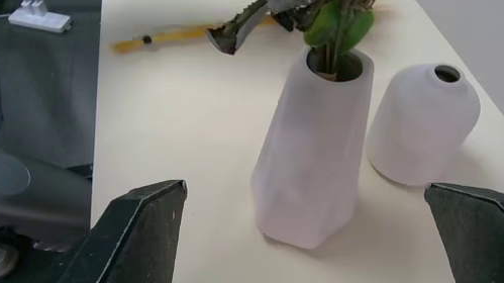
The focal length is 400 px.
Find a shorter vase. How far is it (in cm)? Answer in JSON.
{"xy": [422, 124], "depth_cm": 28.7}
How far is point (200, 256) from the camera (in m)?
0.28
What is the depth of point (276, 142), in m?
0.24
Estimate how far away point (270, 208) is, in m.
0.28
